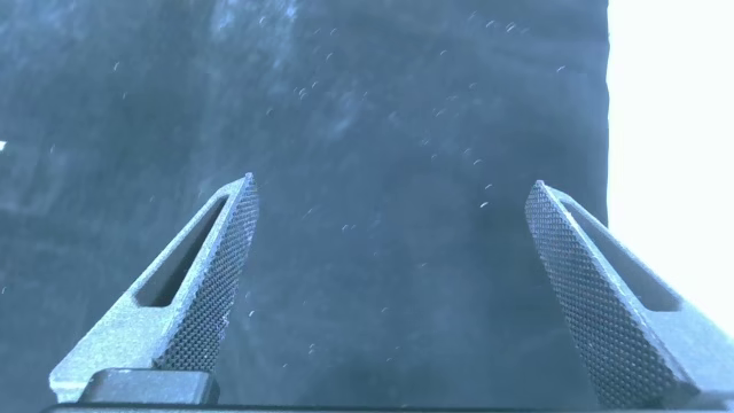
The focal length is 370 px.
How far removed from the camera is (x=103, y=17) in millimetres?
283

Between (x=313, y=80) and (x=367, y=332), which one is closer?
(x=367, y=332)

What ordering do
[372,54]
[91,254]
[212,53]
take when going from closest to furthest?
[91,254], [212,53], [372,54]

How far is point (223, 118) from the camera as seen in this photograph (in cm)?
28.6

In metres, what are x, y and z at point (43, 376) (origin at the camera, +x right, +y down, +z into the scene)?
(-0.209, 0.108, 0.240)

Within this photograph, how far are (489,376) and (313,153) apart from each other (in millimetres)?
223

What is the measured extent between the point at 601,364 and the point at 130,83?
329 millimetres

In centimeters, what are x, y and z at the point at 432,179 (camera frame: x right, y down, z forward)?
(5.6, -2.5, 30.8)

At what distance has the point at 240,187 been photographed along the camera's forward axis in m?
0.117

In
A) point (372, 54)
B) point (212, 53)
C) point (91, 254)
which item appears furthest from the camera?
point (372, 54)

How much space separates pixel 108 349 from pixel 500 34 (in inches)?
14.65

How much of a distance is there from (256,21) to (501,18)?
0.724 ft

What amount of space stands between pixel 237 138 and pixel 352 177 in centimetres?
9.3

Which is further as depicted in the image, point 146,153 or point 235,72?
point 235,72

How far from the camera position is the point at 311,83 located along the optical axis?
30.3cm

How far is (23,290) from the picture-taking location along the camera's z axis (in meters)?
0.246

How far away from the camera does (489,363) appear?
0.959ft

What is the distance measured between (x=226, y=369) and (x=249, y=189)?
0.190 meters

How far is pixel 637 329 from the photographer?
0.256 ft

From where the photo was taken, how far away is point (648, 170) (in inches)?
13.46

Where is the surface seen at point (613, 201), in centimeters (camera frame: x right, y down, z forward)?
(22.4, -0.8, 33.4)

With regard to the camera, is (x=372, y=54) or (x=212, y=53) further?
(x=372, y=54)

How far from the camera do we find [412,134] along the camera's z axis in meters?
0.311
